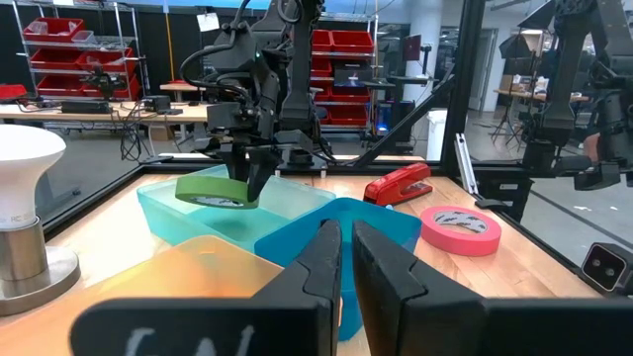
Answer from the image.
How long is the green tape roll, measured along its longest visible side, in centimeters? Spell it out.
Nine centimetres
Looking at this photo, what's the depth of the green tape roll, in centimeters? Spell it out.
Forty-two centimetres
